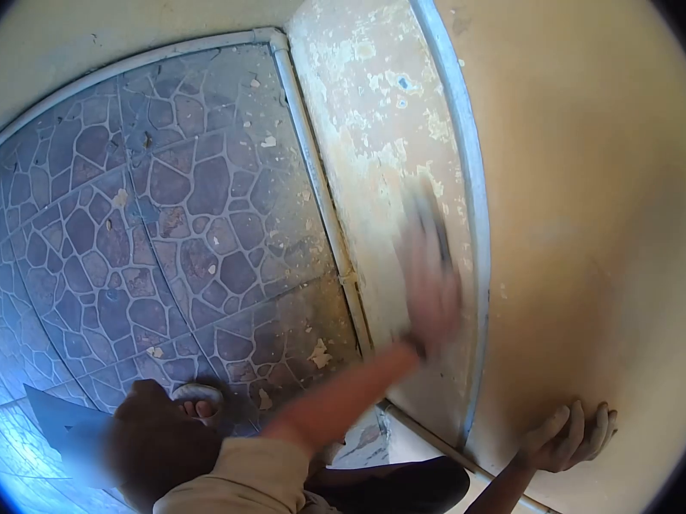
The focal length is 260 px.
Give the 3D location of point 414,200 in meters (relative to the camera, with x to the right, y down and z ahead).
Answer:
(0.081, -0.064, 0.287)

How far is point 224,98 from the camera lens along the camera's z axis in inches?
13.07

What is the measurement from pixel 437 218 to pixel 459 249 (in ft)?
0.141

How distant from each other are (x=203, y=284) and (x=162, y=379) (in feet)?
0.678

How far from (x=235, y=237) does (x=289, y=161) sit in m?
0.156

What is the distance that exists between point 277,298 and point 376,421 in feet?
1.718

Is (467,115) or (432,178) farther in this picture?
(432,178)

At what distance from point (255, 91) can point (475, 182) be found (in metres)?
0.362

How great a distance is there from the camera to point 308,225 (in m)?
0.455

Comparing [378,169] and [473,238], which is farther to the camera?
[378,169]

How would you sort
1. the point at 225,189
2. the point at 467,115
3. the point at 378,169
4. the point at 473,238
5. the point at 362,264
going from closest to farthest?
the point at 467,115 → the point at 473,238 → the point at 378,169 → the point at 225,189 → the point at 362,264

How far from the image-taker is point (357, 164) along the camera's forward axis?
1.173 ft

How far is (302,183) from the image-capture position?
435 millimetres

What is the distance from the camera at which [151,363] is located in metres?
0.345

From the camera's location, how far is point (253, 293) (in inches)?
16.84

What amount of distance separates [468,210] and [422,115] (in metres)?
0.110

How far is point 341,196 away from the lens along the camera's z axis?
1.406 ft

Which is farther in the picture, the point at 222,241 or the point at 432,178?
the point at 222,241

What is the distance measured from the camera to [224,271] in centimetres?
39.4

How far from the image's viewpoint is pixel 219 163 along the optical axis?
356mm

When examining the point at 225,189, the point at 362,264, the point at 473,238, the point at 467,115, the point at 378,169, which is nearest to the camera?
the point at 467,115

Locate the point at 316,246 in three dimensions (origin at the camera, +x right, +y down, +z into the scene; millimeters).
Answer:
(-47, -18, 472)

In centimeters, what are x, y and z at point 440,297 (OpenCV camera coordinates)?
(11.2, 4.6, 28.6)
